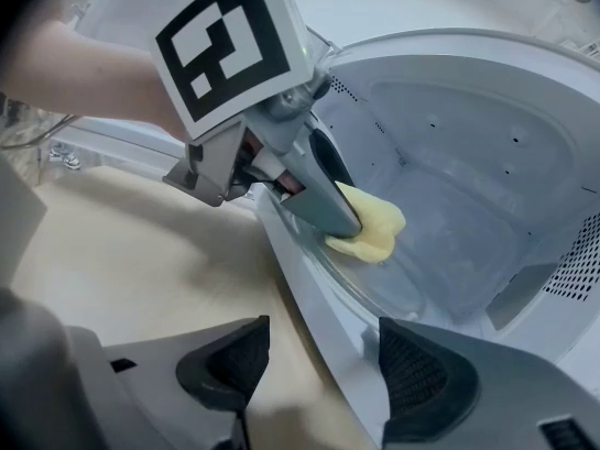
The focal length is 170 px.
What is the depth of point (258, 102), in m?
0.081
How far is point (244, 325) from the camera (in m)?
0.061
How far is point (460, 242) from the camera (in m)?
0.241
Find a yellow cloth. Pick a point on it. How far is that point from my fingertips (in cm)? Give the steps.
Where the fingertips would meet: pixel (308, 313), depth ≈ 10.7 cm
Yellow cloth: pixel (370, 229), depth ≈ 14.8 cm
Ahead = object depth - fingertip depth = 14.8 - 10.7 = 4.1 cm
Right of the fingertips ≈ 5.4 cm
Down from the fingertips ≈ -5.9 cm
Total distance = sqrt(ahead^2 + right^2 + down^2) = sqrt(4.1^2 + 5.4^2 + (-5.9)^2) = 9.0 cm
